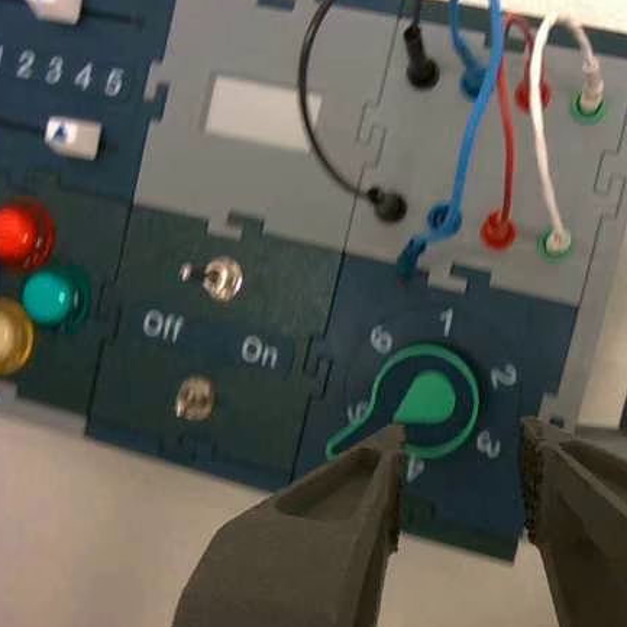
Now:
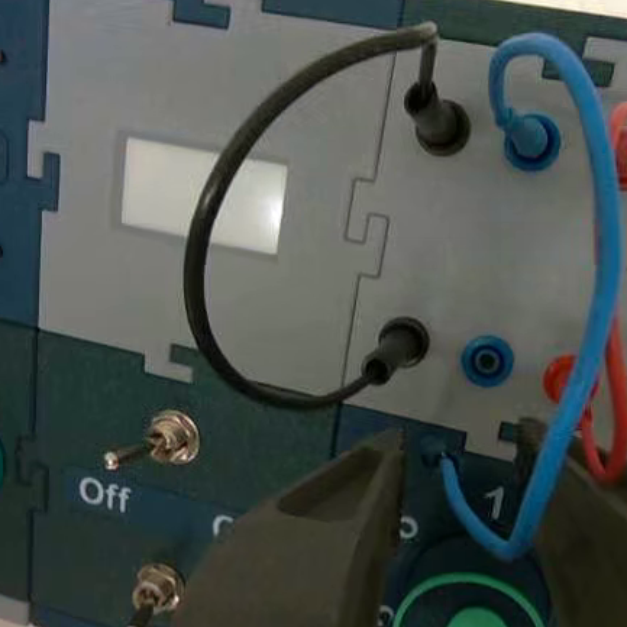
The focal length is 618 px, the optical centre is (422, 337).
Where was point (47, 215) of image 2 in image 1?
[153, 124]
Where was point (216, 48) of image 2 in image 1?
[284, 22]
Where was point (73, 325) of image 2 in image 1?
[160, 199]
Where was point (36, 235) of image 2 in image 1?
[143, 137]
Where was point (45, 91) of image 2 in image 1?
[165, 44]
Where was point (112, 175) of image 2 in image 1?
[203, 99]
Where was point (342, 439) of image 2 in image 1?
[343, 278]
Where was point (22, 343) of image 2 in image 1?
[119, 213]
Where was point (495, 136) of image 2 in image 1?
[455, 78]
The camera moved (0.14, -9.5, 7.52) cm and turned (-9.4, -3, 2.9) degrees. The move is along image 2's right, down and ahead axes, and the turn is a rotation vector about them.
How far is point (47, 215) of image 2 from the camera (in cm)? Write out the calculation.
In image 1: (153, 124)
Lens distortion: small
With the camera's turn undone = (153, 124) rotated by (9.4, 3, -2.9) degrees = (160, 23)
Disparity in y = 23 − 215 = -192 px
Pixels from centre = 23 − 337 = -314 px
Depth = (focal length × move down − pixels from centre × move ahead) ÷ disparity = (618 × (-9.5) − (-314) × 7.52) ÷ (-192) = (-5871 − (-2361.28)) ÷ (-192) = -3509.72 ÷ (-192) = 18.3 cm
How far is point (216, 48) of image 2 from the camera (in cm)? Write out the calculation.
In image 1: (284, 22)
Lens distortion: small
With the camera's turn undone = (284, 22) rotated by (9.4, 3, -2.9) degrees = (285, -106)
Disparity in y = -106 − 48 = -154 px
Pixels from centre = -106 − 337 = -443 px
Depth = (focal length × move down − pixels from centre × move ahead) ÷ disparity = (618 × (-9.5) − (-443) × 7.52) ÷ (-154) = (-5871 − (-3331.36)) ÷ (-154) = -2539.64 ÷ (-154) = 16.5 cm
